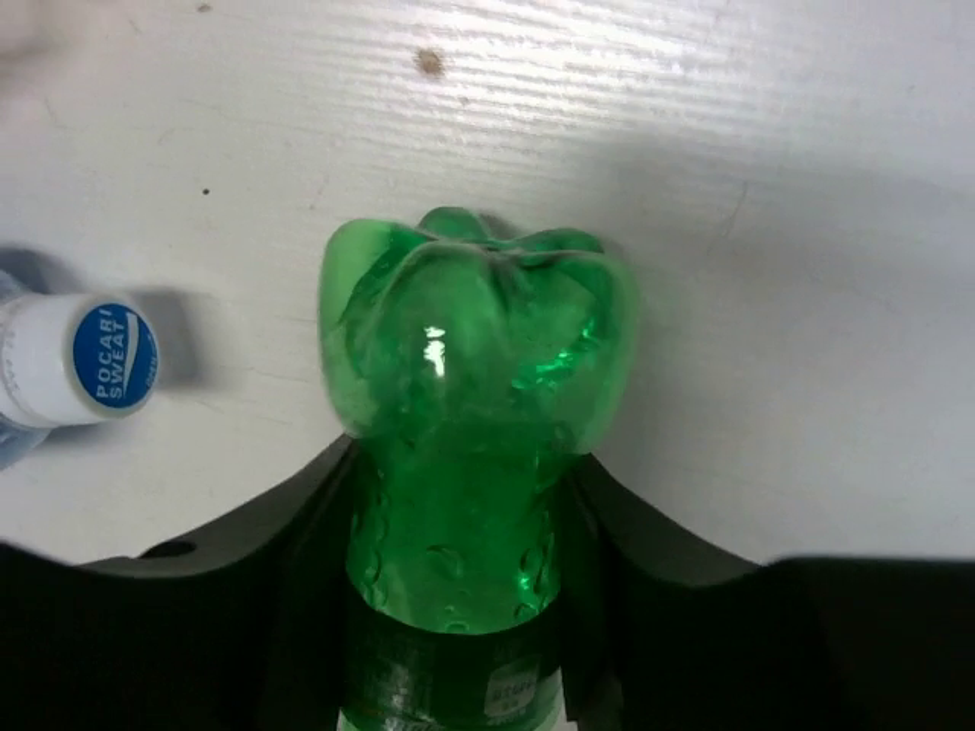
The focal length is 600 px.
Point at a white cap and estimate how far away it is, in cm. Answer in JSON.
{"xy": [79, 354], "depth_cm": 12.7}
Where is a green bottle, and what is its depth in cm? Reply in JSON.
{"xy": [479, 349], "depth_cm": 10.1}
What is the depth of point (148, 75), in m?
0.145
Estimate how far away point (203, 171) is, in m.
0.151
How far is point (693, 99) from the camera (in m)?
0.128
